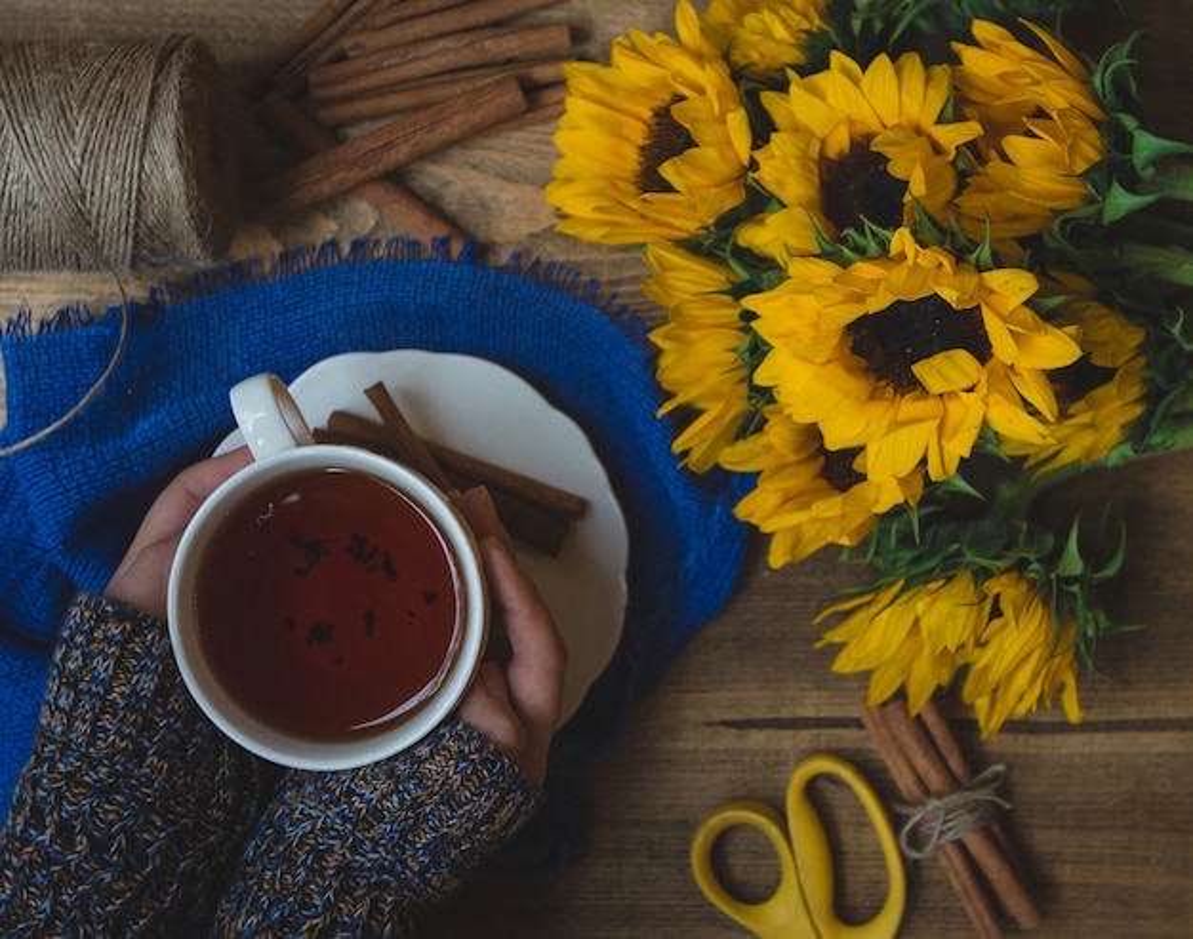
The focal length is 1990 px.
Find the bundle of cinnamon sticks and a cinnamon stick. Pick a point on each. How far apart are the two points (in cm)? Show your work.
Bundle of cinnamon sticks: pixel (462, 471), depth ≈ 71.0 cm
Cinnamon stick: pixel (437, 59), depth ≈ 72.5 cm
Gap in the image plane ≈ 15.1 cm
Depth gap = 72.5 − 71.0 = 1.5 cm
Distance = √(gap in the image plane² + depth gap²) = √(15.1² + 1.5²) = 15.2 cm
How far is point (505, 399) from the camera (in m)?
0.71
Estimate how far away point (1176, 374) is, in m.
0.63
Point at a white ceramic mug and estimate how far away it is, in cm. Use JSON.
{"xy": [317, 614], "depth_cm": 66.0}
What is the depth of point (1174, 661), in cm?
73.6
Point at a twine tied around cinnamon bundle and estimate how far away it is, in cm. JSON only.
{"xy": [951, 814], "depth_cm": 72.1}
